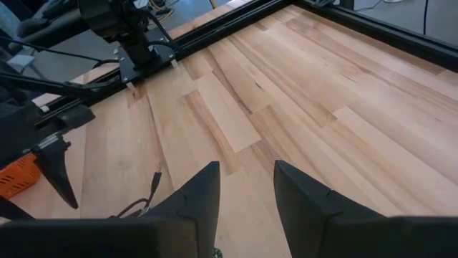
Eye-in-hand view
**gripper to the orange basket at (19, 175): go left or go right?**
Left.

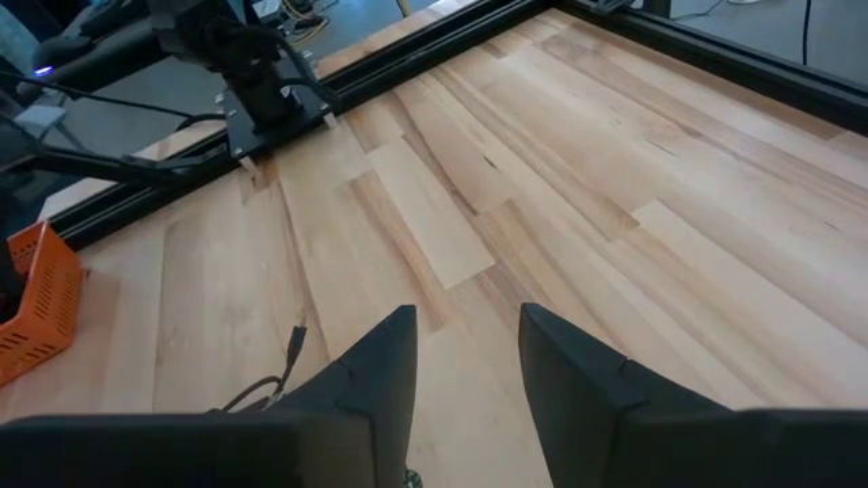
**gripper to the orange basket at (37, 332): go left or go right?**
Left.

